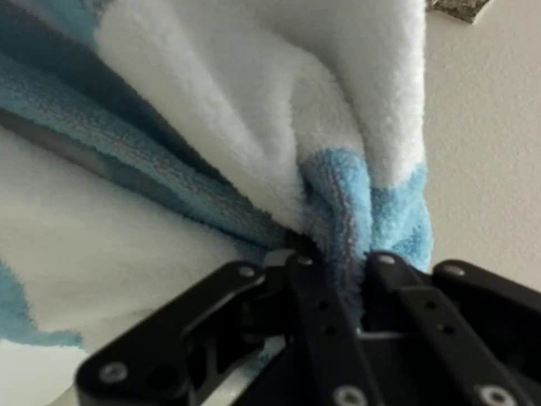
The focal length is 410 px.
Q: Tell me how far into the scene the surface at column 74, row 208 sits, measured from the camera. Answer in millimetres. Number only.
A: 145
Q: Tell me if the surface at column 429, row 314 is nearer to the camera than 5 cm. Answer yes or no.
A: no
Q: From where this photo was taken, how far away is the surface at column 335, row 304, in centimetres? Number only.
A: 9.9
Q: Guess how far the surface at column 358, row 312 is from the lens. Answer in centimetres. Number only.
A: 13.7
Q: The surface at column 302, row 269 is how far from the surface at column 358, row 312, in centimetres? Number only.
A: 3.0
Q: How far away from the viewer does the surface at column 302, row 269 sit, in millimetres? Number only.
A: 122
